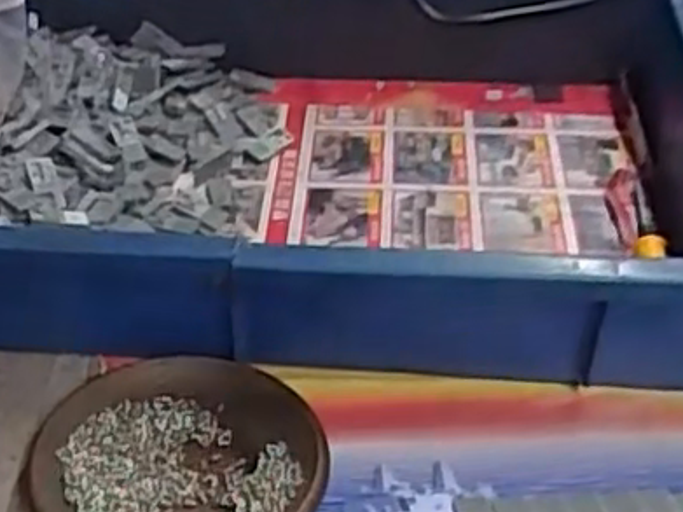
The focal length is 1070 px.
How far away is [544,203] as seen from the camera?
0.575 metres

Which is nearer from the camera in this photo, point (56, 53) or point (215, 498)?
point (215, 498)

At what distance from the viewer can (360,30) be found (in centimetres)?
66.7

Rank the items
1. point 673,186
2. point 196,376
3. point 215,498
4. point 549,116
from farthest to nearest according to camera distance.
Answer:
point 549,116 → point 673,186 → point 196,376 → point 215,498

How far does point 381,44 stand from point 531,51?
8.9 cm

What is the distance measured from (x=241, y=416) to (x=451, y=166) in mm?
223

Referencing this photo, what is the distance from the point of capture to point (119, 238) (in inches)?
16.64

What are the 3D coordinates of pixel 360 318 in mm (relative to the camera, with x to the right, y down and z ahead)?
(8, 26, 447)

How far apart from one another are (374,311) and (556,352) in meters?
0.079

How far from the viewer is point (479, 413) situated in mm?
457

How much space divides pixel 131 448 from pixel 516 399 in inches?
6.44

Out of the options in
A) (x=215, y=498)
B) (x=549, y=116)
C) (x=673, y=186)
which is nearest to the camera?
(x=215, y=498)

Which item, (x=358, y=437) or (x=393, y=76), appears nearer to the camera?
(x=358, y=437)

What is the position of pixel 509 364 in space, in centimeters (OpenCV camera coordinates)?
(7.1, 4.7, 47.0)

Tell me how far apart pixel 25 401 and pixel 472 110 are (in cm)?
32.4

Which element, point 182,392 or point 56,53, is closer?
point 182,392

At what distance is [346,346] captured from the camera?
0.466 metres

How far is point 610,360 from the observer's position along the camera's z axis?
454mm

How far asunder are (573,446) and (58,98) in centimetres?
33.9

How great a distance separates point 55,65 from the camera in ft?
2.013

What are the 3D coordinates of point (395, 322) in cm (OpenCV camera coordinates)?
(2.2, 2.8, 44.8)

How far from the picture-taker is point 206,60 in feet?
2.203

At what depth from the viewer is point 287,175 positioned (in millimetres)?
590
